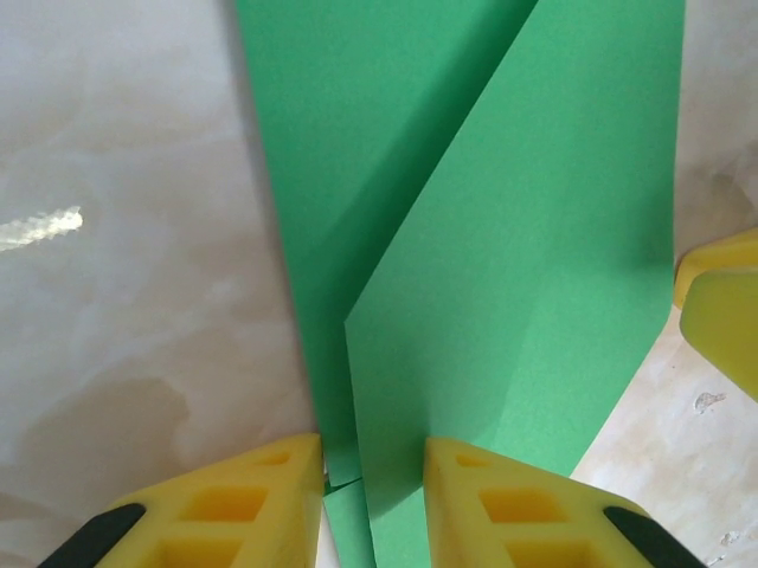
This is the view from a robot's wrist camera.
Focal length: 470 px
Input: is the green paper located at (509, 314) more right than the gripper fingers
1: Yes
2: No
Output: 1
Input: What is the depth value of the green paper located at (509, 314)?
1: 15.0 centimetres
2: 10.1 centimetres
Output: 2
Input: What up/down adjustment of the end effector, in its own frame, centers it on the green paper located at (509, 314)?
1: down: 2.2 centimetres
2: up: 2.2 centimetres
Output: 2
